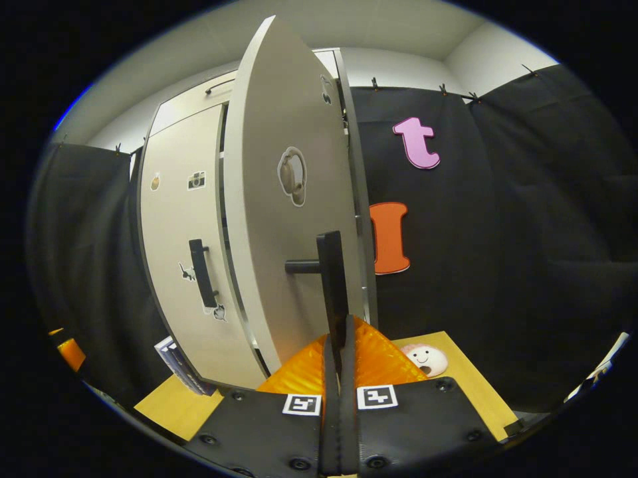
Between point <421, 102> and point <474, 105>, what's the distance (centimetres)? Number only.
14.1
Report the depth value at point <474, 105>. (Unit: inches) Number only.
10.8
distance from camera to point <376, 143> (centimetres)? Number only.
30.5
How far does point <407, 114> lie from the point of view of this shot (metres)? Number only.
0.296
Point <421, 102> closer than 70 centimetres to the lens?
yep
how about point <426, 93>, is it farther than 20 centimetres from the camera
yep
